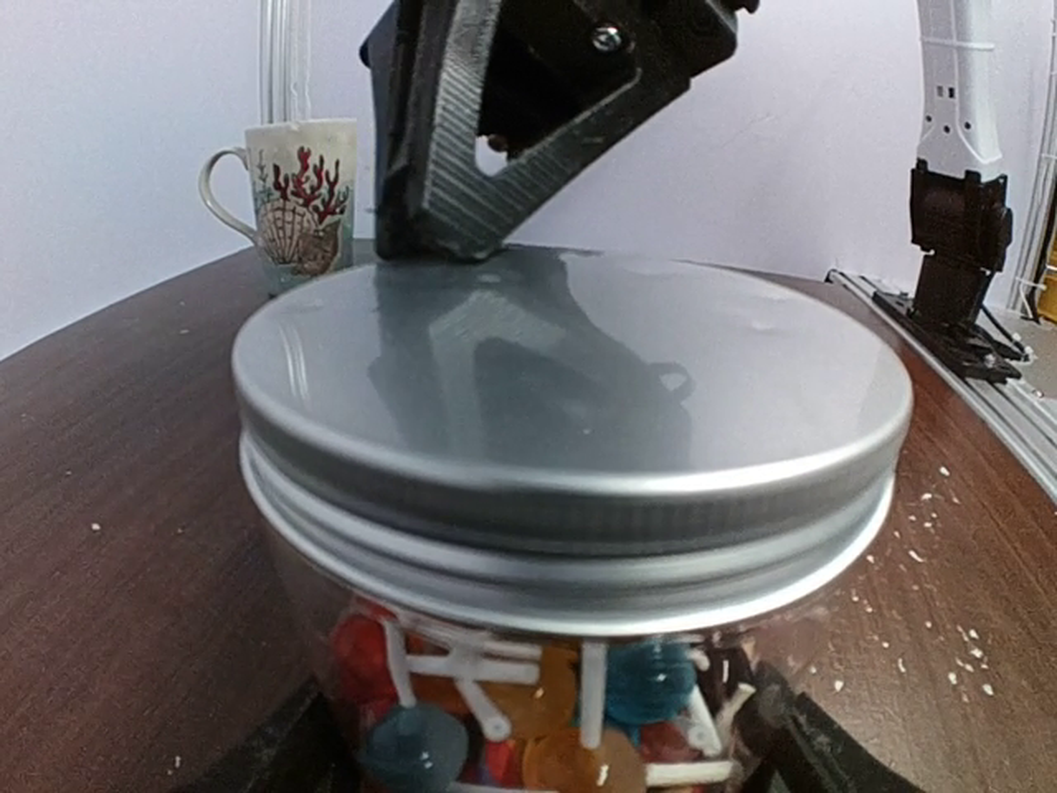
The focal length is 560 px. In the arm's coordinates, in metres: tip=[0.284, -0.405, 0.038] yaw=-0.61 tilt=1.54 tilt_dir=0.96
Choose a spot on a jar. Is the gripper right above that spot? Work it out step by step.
Jar: at (570, 491)
Spot straight below the gripper: (548, 701)
Offset right in the picture ≈ 0.000 m
Offset up in the picture ≈ -0.026 m, after correcting for the viewing angle (in raw pixels, the point is above the landing spot)
Picture right, in the arm's axes = (cos(yaw), sin(yaw)) = (cos(-0.61), sin(-0.61)) = (0.820, -0.573)
Picture up, in the arm's axes = (-sin(yaw), cos(yaw)) = (0.573, 0.820)
Move = offset right × picture right + offset up × picture up = 0.000 × (0.820, -0.573) + (-0.026) × (0.573, 0.820) = (-0.015, -0.021) m
Goal = tip + move = (0.284, -0.405) + (-0.015, -0.021) = (0.269, -0.426) m
Length of the move = √((-0.015)² + (-0.021)²) = 0.026 m
Lined up (within 0.02 m)? 0.026 ≥ 0.02, so no
